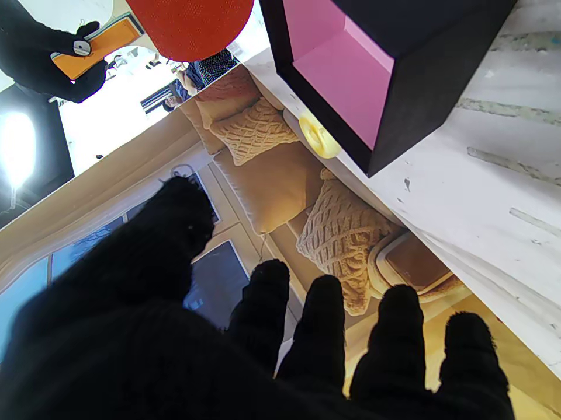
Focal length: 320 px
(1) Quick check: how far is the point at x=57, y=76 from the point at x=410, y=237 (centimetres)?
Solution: 55.3
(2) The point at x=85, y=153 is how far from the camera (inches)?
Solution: 157.5
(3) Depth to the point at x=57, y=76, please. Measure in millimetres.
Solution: 353
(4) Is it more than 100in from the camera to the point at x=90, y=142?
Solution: Yes.
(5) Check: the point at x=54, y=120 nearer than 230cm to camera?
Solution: No.
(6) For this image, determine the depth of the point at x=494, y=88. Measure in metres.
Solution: 0.184
